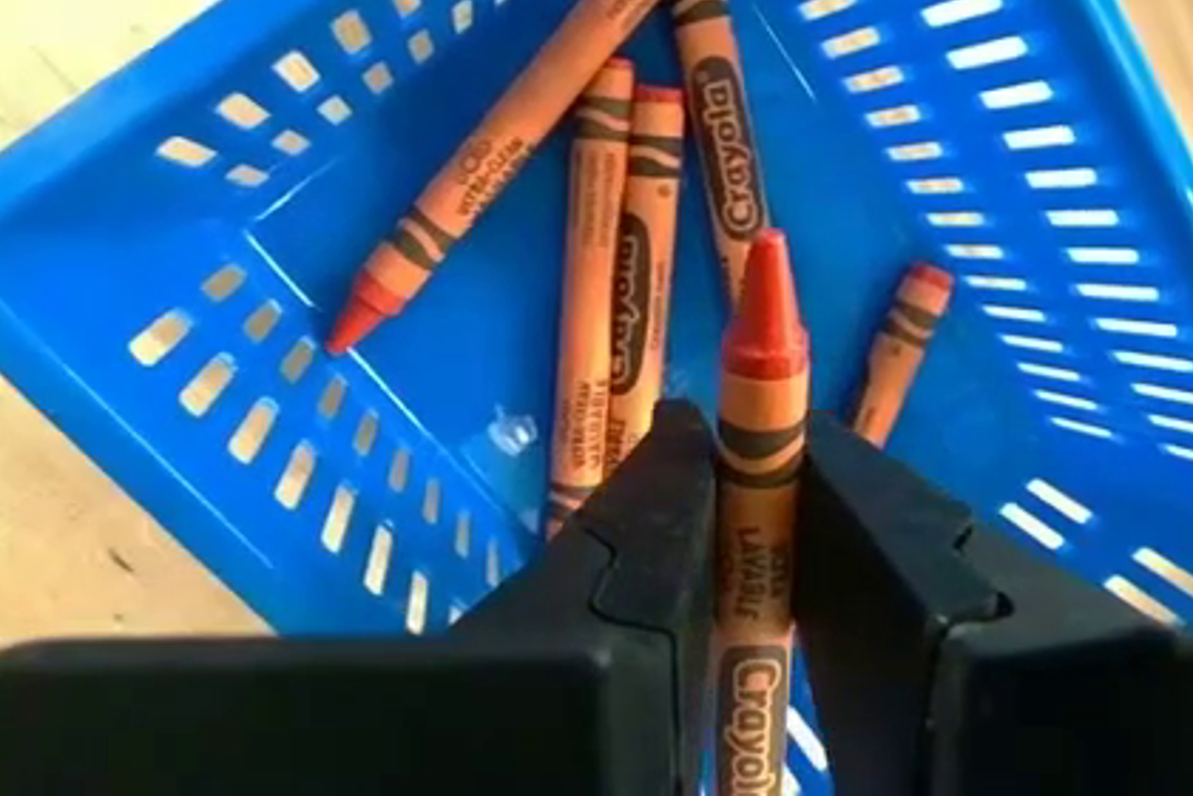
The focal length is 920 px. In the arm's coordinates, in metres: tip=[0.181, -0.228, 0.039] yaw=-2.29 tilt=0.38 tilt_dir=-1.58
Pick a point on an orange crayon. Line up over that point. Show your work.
Orange crayon: at (765, 382)
Spot straight below the gripper: (664, 368)
Offset right in the image: about -0.008 m (as if seen from straight overhead; perspective puts the point's pixel right of the landing spot)
Offset up in the image: about 0.013 m
Image right, in the arm's axes = (cos(yaw), sin(yaw)) = (cos(-2.29), sin(-2.29)) = (-0.659, -0.752)
Image up, in the arm's axes = (-sin(yaw), cos(yaw)) = (0.752, -0.659)
Move = offset right * image right + offset up * image up = -0.008 * (-0.659, -0.752) + 0.013 * (0.752, -0.659) = (0.015, -0.003) m
Goal = tip + move = (0.181, -0.228) + (0.015, -0.003) = (0.196, -0.231) m
Length of the move = sqrt(0.015^2 + (-0.003)^2) = 0.015 m
Lined up to begin with (within 0.02 m)? 0.015 < 0.02, so yes
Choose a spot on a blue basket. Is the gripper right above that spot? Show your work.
Blue basket: at (1080, 200)
Spot straight below the gripper: (664, 368)
Offset right in the image: about 0.051 m
Offset up in the image: about 0.028 m
Image right, in the arm's axes = (cos(yaw), sin(yaw)) = (cos(-2.29), sin(-2.29)) = (-0.659, -0.752)
Image up, in the arm's axes = (-sin(yaw), cos(yaw)) = (0.752, -0.659)
Move = offset right * image right + offset up * image up = 0.051 * (-0.659, -0.752) + 0.028 * (0.752, -0.659) = (-0.013, -0.057) m
Goal = tip + move = (0.181, -0.228) + (-0.013, -0.057) = (0.168, -0.285) m
Length of the move = sqrt((-0.013)^2 + (-0.057)^2) = 0.058 m
Lined up (within 0.02 m)? 0.058 >= 0.02, so no
